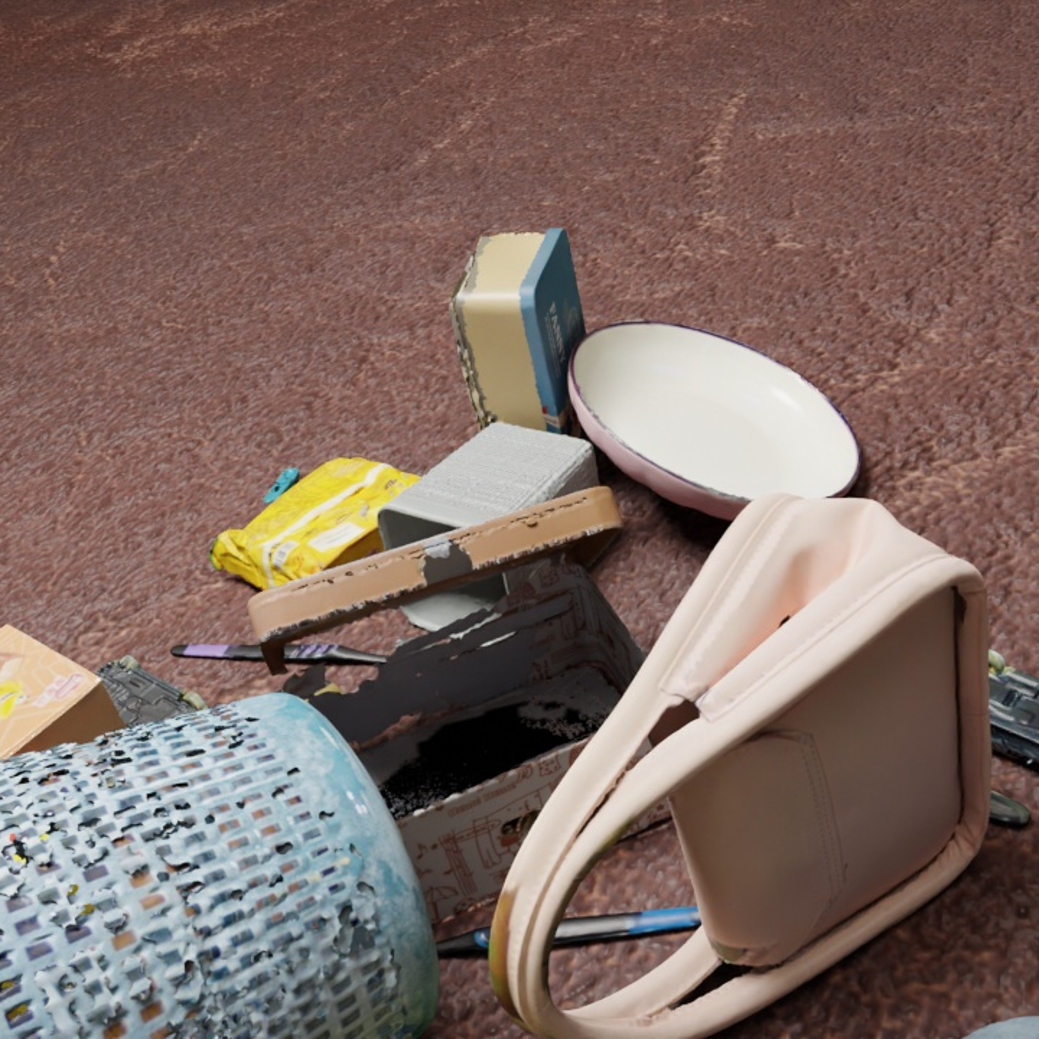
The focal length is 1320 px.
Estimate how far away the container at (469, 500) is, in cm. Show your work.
Edges: (401, 610), (595, 454)
Actual size ≈ 15.0 cm
Size in the image = sqrt((595 - 401)^2 + (610 - 454)^2) = 249 px
Distance = focal length * actual size / size in the image = 1320 * 15.0 / 249 = 79.5 cm
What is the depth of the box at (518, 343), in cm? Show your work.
Edges: (512, 232), (539, 429)
Actual size ≈ 12.8 cm
Size in the image = sqrt((539 - 512)^2 + (429 - 232)^2) = 199 px
Distance = focal length * actual size / size in the image = 1320 * 12.8 / 199 = 84.9 cm
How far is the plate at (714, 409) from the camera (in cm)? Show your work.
Edges: (568, 374), (857, 477)
Actual size ≈ 19.3 cm
Size in the image = sqrt((857 - 568)^2 + (477 - 374)^2) = 307 px
Distance = focal length * actual size / size in the image = 1320 * 19.3 / 307 = 83.0 cm
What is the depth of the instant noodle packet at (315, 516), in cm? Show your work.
Edges: (210, 550), (418, 480)
Actual size ≈ 14.4 cm
Size in the image = sqrt((418 - 210)^2 + (550 - 480)^2) = 219 px
Distance = focal length * actual size / size in the image = 1320 * 14.4 / 219 = 86.8 cm
